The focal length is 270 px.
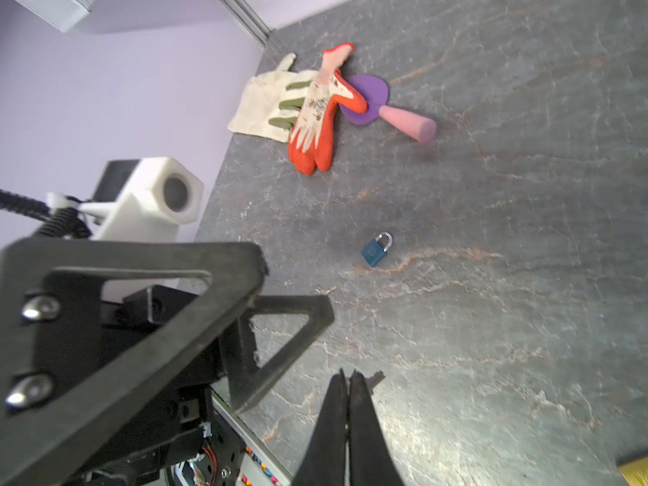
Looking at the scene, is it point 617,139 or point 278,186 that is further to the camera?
point 278,186

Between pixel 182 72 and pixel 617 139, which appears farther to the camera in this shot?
pixel 182 72

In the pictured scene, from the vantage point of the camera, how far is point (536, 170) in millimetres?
253

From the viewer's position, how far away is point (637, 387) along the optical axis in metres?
0.183

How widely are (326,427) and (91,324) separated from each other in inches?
3.30

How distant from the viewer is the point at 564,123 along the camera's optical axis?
24.7 centimetres

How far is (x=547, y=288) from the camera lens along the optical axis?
22.7cm

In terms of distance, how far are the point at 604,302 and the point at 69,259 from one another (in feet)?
1.073

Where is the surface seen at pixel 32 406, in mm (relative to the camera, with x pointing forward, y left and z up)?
(79, 75, -39)

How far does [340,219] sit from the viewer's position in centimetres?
39.2

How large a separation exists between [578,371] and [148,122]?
2.455 ft

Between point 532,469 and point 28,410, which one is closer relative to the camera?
point 28,410

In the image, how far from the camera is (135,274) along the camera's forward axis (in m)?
0.092

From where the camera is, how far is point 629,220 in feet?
0.667

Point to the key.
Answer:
(375, 380)

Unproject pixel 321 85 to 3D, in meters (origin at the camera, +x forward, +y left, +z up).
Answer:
(0.468, 0.003, 0.256)

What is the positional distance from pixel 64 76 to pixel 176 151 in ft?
0.628

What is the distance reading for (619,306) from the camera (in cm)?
19.7
